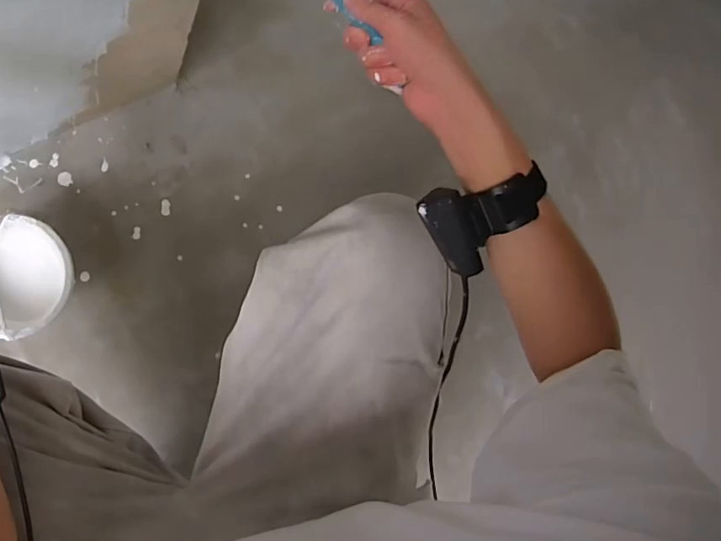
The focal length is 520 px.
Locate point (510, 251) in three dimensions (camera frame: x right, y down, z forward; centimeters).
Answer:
(11.8, -1.2, 39.1)

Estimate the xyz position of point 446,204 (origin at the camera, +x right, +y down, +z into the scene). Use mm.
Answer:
(68, -48, 394)

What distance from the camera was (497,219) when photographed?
39.0cm

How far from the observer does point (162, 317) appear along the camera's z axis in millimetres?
825

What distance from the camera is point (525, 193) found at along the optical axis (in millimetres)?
380

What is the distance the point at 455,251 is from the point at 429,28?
17.0 cm

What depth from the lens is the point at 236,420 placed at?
484mm

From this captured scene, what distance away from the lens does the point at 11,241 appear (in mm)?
616

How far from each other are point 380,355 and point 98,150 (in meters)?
0.653

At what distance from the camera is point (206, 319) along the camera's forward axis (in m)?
0.859

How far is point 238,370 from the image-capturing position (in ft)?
1.685

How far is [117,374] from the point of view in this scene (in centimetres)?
77.3

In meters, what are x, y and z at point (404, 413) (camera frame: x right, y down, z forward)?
(0.047, 0.134, 0.481)

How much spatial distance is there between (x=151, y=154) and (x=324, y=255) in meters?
0.549

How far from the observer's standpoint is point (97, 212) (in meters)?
0.788
